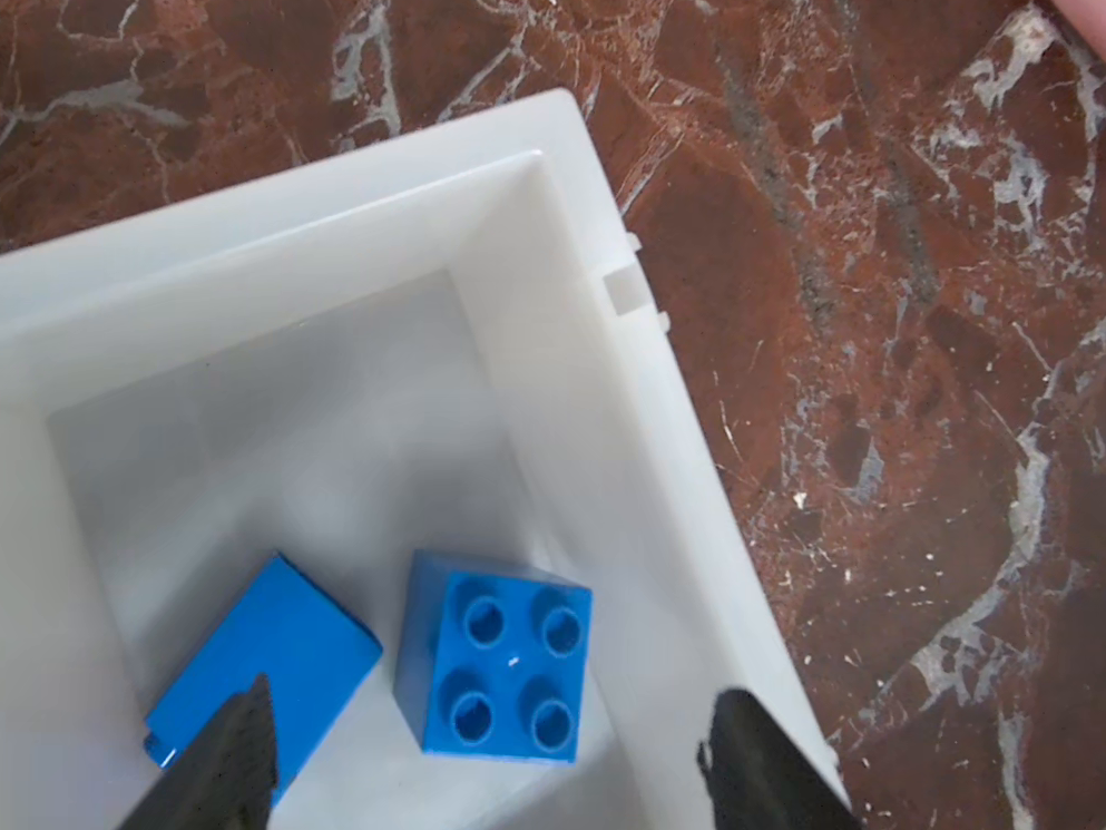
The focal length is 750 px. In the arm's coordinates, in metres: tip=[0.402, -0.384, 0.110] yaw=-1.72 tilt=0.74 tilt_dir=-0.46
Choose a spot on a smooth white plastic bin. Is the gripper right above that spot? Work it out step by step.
Smooth white plastic bin: at (177, 232)
Spot straight below the gripper: (401, 632)
Error right in the picture: about -0.044 m
Error up in the picture: about 0.062 m
Picture right, in the arm's axes = (cos(yaw), sin(yaw)) = (cos(-1.72), sin(-1.72)) = (-0.149, -0.989)
Picture up, in the arm's axes = (-sin(yaw), cos(yaw)) = (0.989, -0.149)
Move = error right * picture right + error up * picture up = -0.044 * (-0.149, -0.989) + 0.062 * (0.989, -0.149) = (0.068, 0.034) m
New position = tip + move = (0.402, -0.384) + (0.068, 0.034) = (0.470, -0.350) m
Distance to move = sqrt(0.068^2 + 0.034^2) = 0.076 m
Lined up (within 0.02 m)? 0.076 >= 0.02, so no
